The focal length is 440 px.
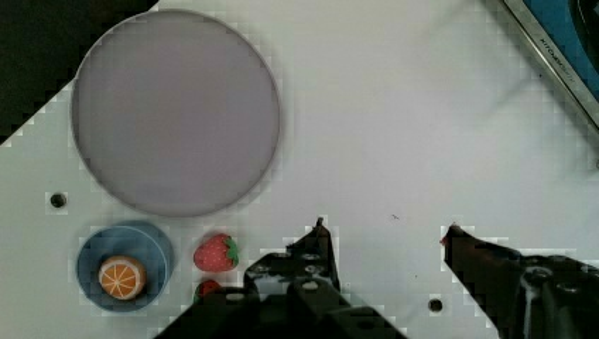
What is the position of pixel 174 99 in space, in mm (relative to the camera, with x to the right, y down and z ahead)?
(-159, -80, 530)

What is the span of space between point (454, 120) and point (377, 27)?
150 millimetres

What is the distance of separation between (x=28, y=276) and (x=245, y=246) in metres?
0.274

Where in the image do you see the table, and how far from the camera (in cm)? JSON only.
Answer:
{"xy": [394, 141], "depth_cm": 54.3}

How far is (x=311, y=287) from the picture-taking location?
11.0cm

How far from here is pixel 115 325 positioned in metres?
0.543

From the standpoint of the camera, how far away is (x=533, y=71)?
1.788ft

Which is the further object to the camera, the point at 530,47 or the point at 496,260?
the point at 530,47

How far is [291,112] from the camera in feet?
1.784

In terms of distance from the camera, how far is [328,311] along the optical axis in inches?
3.67

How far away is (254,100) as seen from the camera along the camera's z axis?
0.525 meters

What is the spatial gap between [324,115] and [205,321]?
462 millimetres

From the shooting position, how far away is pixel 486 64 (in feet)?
1.786

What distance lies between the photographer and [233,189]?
0.526 meters

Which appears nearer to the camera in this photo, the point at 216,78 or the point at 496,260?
the point at 496,260

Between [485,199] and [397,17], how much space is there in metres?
0.251

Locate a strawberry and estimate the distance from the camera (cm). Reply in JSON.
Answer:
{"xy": [215, 253], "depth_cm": 52.3}

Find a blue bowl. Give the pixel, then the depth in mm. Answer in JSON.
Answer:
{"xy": [151, 247], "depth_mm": 530}

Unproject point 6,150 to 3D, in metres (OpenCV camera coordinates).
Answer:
(-0.376, -0.018, 0.548)
